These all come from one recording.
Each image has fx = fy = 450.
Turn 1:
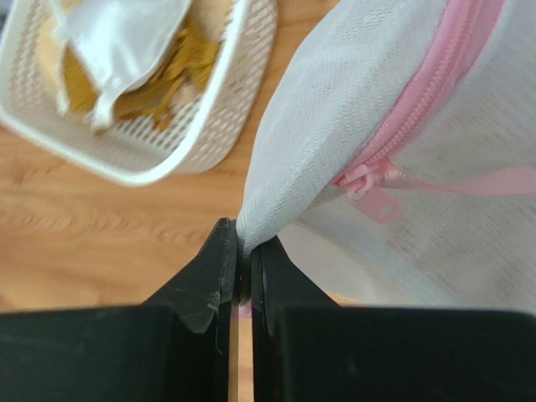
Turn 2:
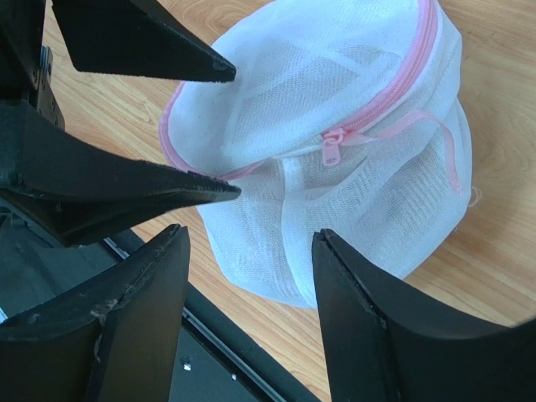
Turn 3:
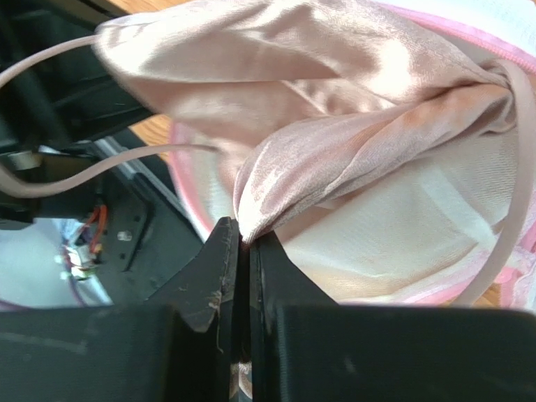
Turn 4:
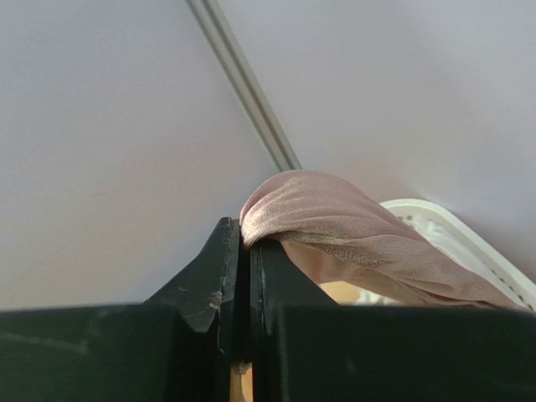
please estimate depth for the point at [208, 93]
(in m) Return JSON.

{"value_m": 0.681}

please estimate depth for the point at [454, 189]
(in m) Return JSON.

{"value_m": 0.477}

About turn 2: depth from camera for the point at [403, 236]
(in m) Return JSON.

{"value_m": 0.210}

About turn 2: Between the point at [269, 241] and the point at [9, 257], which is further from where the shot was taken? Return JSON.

{"value": "point at [9, 257]"}

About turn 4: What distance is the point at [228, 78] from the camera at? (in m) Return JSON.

{"value_m": 0.691}

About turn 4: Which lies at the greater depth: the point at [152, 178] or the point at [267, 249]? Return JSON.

{"value": "point at [152, 178]"}

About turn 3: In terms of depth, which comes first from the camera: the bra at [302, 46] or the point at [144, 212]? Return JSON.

{"value": "bra at [302, 46]"}

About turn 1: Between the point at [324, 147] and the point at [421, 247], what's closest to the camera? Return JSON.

{"value": "point at [324, 147]"}

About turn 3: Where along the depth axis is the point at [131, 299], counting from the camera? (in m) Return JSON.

{"value_m": 0.402}

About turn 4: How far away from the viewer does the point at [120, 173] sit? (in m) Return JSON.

{"value_m": 0.650}

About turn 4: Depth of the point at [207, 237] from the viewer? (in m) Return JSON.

{"value_m": 0.771}

